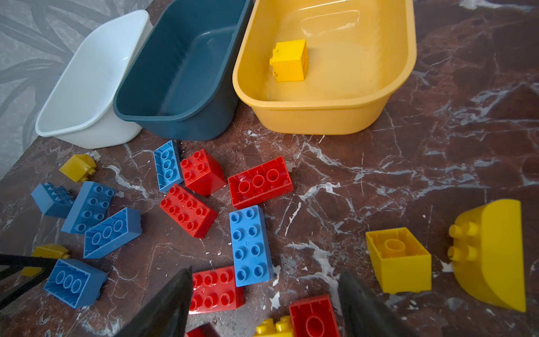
If I exchange the positions of the red lego located at x=193, y=215 and the small yellow lego located at x=289, y=61, which way does the red lego located at x=193, y=215 travel in this photo, left or right? -> right
Shove the small yellow lego located at x=289, y=61 away from the red lego located at x=193, y=215: does it go right or left in this picture? -> right
Would a line sliding down from the top of the photo reach the red lego located at x=193, y=215 before the small yellow lego located at x=289, y=61? -> no
Plotting raw top-origin pixel (x, y) centers on a standard y-up chart, which point sits nearer the chart's top, the small yellow lego located at x=289, y=61 or the red lego located at x=193, y=215? -> the red lego
